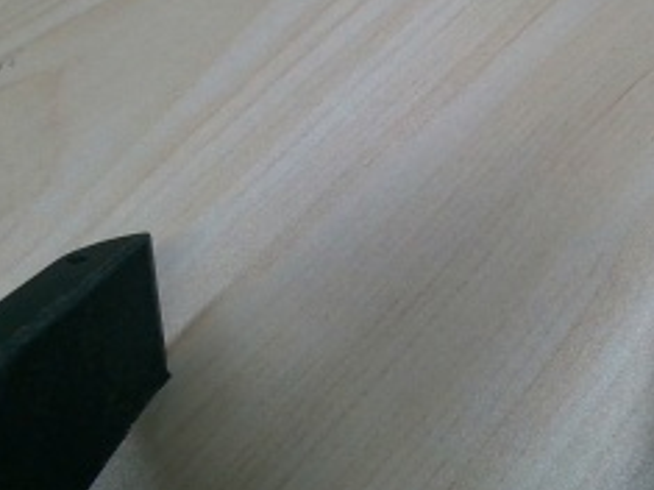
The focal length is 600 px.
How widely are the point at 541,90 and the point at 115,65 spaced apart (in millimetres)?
87

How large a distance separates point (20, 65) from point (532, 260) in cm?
11.1

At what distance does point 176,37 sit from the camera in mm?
130

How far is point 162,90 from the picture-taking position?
0.12 metres

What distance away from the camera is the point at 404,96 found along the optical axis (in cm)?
11.8

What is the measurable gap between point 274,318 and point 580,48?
0.270 feet

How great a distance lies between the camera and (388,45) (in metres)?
0.12

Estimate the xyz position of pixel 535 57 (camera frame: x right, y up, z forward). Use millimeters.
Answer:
(43, 39, 118)

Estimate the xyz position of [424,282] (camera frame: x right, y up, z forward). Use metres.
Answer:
(0.017, -0.006, 0.101)

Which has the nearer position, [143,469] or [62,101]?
[143,469]

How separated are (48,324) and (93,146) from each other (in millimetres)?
62

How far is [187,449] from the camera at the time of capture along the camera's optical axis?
95 millimetres

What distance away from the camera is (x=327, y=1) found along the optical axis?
13.0 centimetres

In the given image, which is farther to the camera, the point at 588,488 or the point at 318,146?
the point at 318,146

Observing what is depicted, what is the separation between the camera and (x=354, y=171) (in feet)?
0.37

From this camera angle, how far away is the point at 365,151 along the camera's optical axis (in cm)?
11.3

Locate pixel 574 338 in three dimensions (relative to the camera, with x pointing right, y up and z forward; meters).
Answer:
(0.040, -0.015, 0.094)

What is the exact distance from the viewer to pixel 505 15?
0.406 ft

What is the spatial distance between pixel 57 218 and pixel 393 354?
0.07 meters

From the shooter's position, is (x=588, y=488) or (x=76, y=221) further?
(x=76, y=221)

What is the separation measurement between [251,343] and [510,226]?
0.159ft
